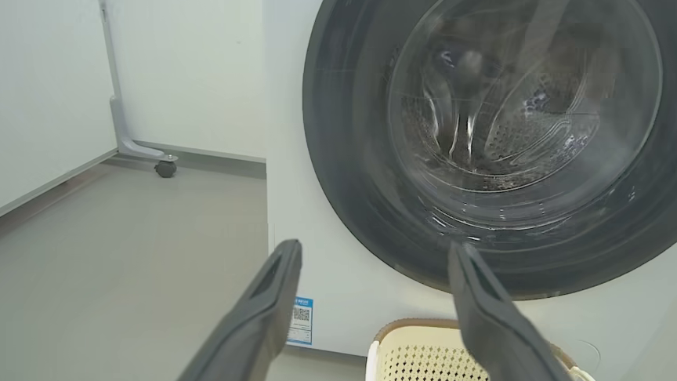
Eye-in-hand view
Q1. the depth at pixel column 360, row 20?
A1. 39.6 cm.

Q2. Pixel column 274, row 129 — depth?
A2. 48.8 cm.

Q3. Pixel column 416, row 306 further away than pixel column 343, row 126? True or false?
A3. True.

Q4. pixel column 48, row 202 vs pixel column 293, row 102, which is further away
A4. Pixel column 48, row 202.

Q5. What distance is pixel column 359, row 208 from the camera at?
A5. 48.6 cm.

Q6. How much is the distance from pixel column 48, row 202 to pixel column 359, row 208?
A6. 101.5 cm.

